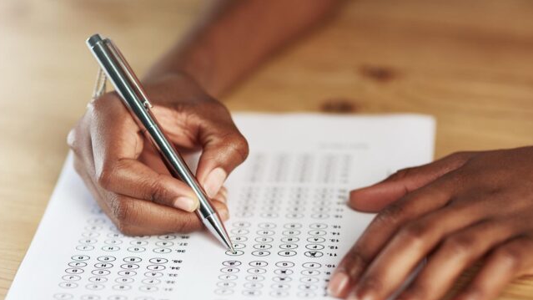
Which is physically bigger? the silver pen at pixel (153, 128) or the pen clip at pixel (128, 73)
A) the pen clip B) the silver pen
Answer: B
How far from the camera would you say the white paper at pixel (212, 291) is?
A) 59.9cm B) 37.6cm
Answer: A
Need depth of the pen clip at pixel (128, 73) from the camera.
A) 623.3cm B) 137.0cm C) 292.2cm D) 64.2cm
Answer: D
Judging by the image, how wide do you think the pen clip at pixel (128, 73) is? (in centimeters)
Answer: 0.4cm
